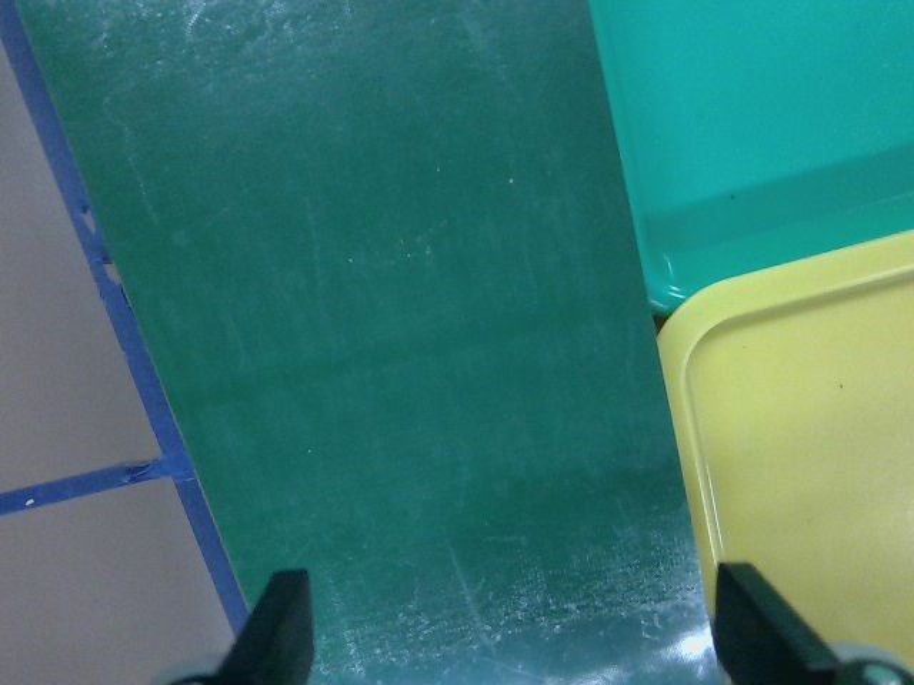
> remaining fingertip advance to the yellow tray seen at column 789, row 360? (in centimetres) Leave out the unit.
12.3
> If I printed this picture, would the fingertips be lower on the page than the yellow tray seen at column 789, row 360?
yes
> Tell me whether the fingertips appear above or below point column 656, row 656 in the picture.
above
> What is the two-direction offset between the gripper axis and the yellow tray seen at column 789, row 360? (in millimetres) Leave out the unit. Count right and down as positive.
(126, -37)
